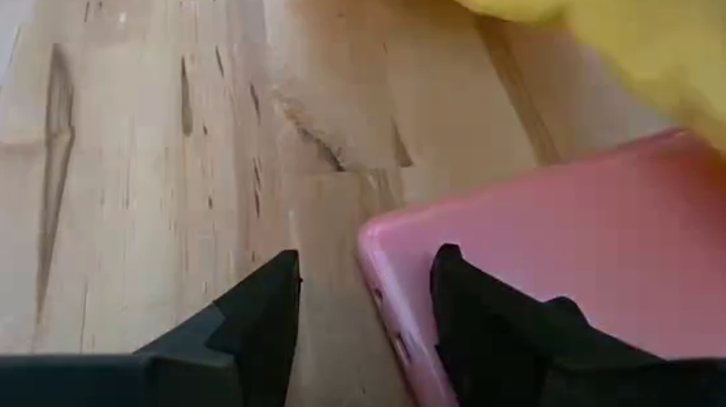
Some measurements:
(1) The pink phone sits on which side of the fingers, left or right?
A. left B. right
Solution: B. right
(2) by how far is the pink phone above or below the gripper axis in the wrist cam image
Solution: Up by 0.010 m
